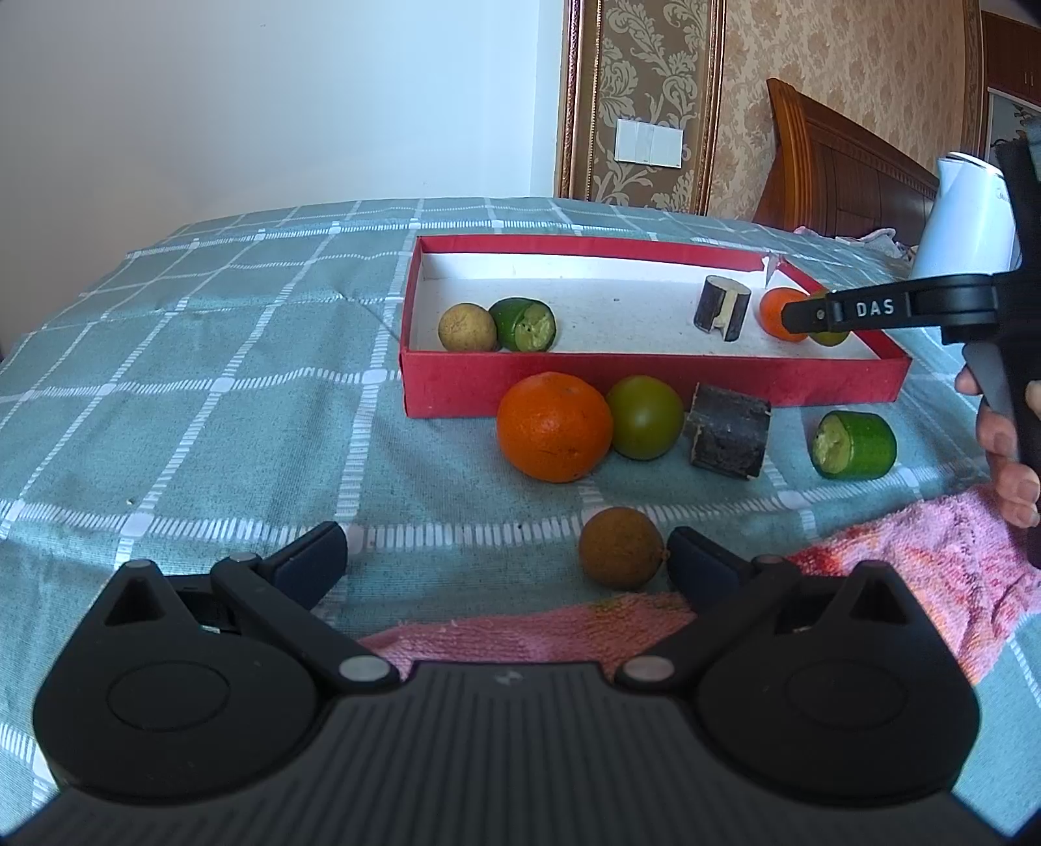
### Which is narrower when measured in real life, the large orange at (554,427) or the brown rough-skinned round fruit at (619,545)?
the brown rough-skinned round fruit

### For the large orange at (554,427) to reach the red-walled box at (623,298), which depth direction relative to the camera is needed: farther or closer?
farther

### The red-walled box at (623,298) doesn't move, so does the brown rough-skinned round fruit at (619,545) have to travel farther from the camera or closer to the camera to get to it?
farther

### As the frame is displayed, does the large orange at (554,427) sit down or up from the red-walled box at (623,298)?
down

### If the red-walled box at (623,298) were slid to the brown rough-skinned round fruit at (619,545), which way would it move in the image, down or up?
down

